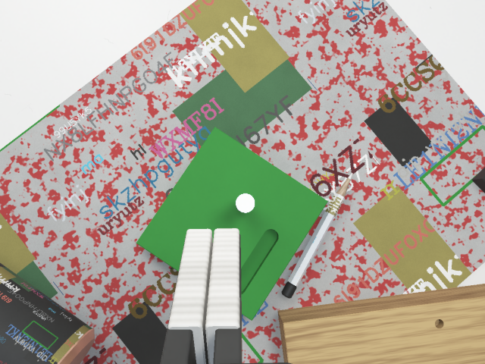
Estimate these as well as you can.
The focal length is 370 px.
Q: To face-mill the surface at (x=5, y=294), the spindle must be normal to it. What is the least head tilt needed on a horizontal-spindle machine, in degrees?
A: 25 deg.
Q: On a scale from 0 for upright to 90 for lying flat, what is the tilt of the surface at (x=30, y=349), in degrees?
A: 53 deg.
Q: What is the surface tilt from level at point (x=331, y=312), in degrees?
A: 89 deg.
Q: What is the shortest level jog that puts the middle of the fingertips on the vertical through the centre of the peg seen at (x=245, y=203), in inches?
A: 1 inch.
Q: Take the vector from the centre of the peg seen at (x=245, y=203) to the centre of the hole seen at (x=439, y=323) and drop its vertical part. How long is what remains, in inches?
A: 6 inches.
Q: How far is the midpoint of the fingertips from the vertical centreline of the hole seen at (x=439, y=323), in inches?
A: 6 inches.
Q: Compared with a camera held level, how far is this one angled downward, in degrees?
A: 85 deg.
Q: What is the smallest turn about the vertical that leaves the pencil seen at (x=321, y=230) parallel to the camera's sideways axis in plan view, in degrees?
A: 61 deg.
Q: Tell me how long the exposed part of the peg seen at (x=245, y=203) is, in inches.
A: 2 inches.
